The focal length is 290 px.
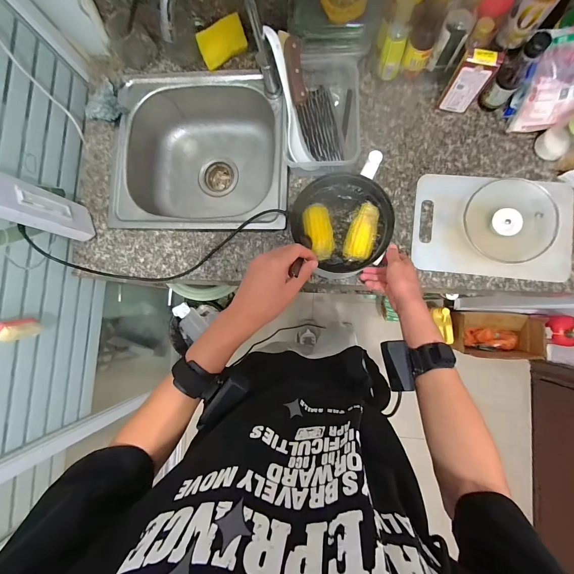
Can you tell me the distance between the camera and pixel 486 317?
117.4 centimetres

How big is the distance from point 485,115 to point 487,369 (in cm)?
127.1

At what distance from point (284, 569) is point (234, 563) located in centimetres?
3.1

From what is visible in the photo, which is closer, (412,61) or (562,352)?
(412,61)

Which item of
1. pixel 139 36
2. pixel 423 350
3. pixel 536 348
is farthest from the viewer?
pixel 536 348

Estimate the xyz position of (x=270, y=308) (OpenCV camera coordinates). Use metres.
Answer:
(-0.021, 0.028, 0.375)

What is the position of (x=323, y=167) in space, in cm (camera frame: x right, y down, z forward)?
(7.4, -24.2, 59.0)

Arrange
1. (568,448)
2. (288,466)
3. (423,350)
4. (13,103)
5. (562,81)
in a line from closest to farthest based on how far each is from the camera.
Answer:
(288,466) < (423,350) < (562,81) < (13,103) < (568,448)

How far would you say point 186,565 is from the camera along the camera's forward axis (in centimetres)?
17.8

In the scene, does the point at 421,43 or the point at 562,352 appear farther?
the point at 562,352

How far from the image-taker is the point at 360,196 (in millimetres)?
516

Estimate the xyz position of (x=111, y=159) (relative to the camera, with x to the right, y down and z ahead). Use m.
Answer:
(-0.406, -0.296, 0.676)

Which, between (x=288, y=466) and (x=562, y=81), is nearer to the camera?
(x=288, y=466)

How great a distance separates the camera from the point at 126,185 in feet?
2.20

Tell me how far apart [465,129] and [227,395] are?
2.228ft

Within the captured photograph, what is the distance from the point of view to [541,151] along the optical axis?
566 mm

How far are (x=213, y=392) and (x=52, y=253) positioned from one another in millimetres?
558

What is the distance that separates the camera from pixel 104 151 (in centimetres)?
68.0

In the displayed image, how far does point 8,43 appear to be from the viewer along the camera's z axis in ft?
1.77

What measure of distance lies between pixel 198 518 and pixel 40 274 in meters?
0.66

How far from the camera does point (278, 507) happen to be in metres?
0.22

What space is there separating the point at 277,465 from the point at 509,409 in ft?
5.12

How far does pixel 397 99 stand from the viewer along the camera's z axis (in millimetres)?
624
